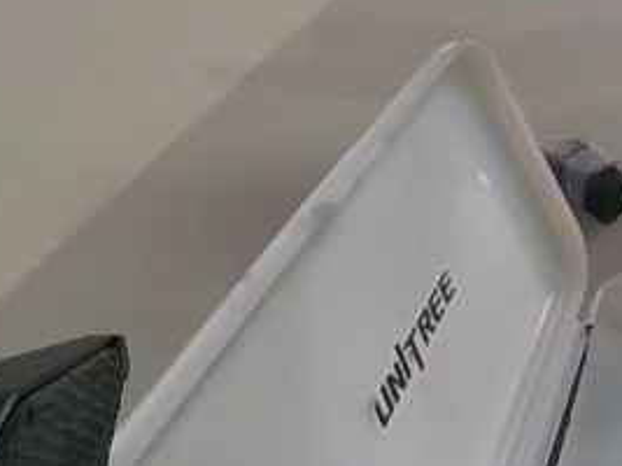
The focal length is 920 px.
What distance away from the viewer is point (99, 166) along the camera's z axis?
42.7cm

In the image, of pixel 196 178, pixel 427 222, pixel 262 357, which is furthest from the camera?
pixel 196 178

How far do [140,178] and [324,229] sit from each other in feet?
0.806

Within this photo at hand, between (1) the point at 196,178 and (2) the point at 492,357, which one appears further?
(1) the point at 196,178

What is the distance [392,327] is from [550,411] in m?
0.066

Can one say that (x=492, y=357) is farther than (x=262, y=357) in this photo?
Yes

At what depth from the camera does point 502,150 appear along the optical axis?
251 millimetres

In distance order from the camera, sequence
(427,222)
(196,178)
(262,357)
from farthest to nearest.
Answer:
(196,178) → (427,222) → (262,357)

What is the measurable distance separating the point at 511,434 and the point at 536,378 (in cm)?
2.2

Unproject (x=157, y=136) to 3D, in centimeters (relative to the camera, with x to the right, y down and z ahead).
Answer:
(-7.2, -4.5, 44.8)

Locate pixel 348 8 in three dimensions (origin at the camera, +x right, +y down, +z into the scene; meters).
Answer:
(0.023, -0.137, 0.578)

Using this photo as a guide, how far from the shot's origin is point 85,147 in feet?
1.462

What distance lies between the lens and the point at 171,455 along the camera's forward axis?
0.451 ft

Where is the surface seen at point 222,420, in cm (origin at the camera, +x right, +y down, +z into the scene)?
(-1.4, 3.0, 14.8)

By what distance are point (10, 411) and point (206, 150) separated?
1.183 feet

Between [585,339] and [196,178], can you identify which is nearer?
[585,339]

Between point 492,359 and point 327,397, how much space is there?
0.065 m

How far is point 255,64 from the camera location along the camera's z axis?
51.5 centimetres

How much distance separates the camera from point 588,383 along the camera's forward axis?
0.252 metres

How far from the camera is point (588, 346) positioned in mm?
260

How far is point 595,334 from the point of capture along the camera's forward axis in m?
0.269

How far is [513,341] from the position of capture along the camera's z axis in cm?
23.2

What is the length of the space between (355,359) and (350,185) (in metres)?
0.036
